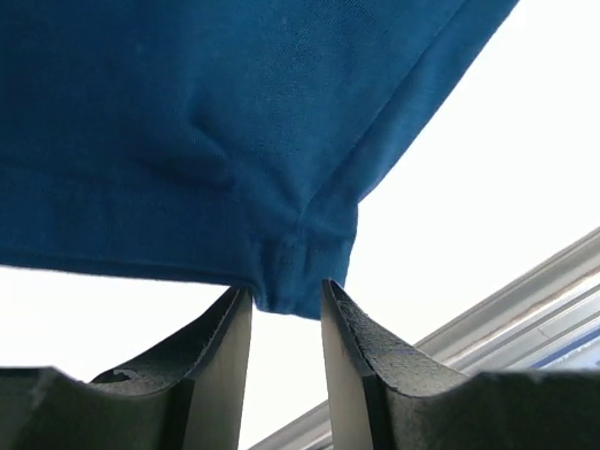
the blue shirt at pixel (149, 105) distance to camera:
12.9 cm.
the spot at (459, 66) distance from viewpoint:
14.2 cm.
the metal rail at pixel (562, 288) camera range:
25.3 cm.
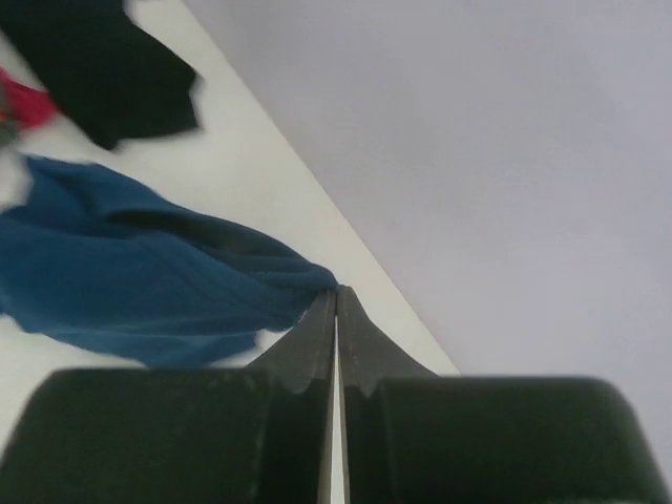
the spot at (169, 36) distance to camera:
66.9 cm.
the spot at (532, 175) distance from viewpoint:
44.3 cm.
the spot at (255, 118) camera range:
68.7 cm.
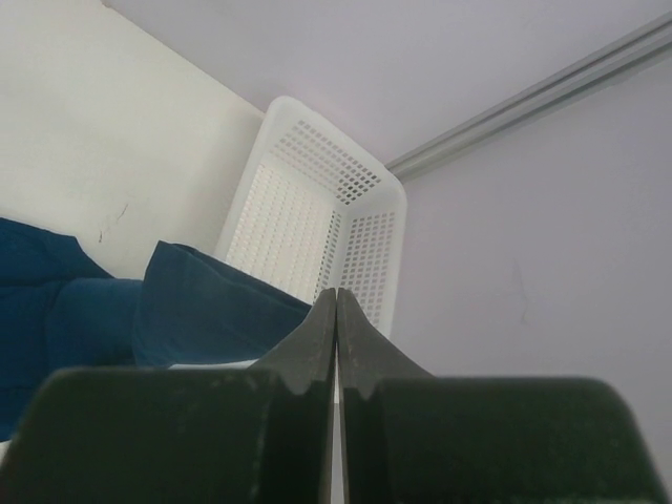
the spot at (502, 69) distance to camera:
50.5 cm.
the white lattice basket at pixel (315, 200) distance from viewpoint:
67.3 cm.
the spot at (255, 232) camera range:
58.4 cm.
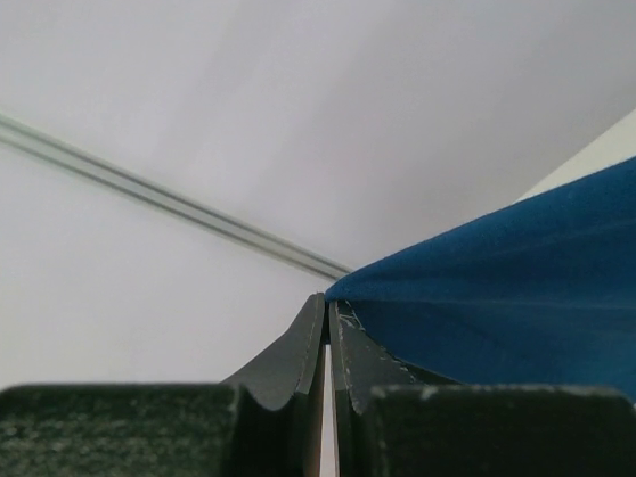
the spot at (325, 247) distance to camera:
84.9 cm.
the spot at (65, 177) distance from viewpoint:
64.5 cm.
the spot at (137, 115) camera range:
62.3 cm.
